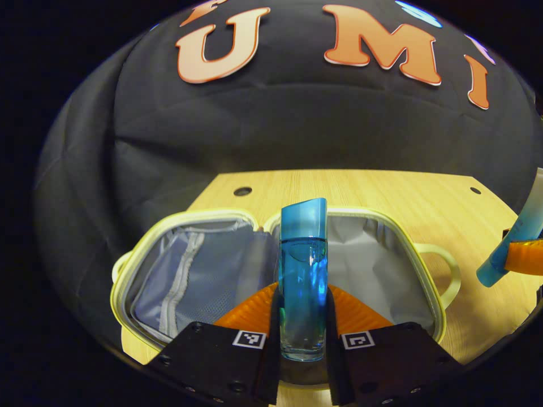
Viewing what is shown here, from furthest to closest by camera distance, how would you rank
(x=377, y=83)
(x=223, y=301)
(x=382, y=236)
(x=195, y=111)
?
(x=195, y=111) > (x=377, y=83) > (x=382, y=236) > (x=223, y=301)

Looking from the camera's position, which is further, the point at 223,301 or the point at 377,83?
the point at 377,83

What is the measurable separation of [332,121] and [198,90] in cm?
42.0

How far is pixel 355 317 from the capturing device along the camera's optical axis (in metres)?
0.076

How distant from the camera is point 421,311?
12.1 centimetres

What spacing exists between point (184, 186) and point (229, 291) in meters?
0.565

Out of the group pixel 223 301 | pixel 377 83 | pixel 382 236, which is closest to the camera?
pixel 223 301

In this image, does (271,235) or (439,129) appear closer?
(271,235)

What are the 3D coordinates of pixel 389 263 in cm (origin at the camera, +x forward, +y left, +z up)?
(21.6, -17.5, -10.5)

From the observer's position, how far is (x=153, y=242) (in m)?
0.306

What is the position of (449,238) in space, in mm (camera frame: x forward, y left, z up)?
(245, -387, -90)

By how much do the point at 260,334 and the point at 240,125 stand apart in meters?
0.549

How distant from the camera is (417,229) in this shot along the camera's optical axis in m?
0.301

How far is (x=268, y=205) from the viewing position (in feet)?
1.547

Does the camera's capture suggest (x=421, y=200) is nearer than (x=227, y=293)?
No

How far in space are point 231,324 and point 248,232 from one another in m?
0.238

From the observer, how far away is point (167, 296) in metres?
0.213

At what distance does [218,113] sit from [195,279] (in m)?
0.491

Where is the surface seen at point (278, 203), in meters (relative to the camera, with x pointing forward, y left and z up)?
(0.471, -0.018, -0.001)

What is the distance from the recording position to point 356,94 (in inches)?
14.51

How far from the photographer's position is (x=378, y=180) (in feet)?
1.641

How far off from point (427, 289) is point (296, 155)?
1.710 feet

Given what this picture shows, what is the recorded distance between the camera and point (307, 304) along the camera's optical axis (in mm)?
102
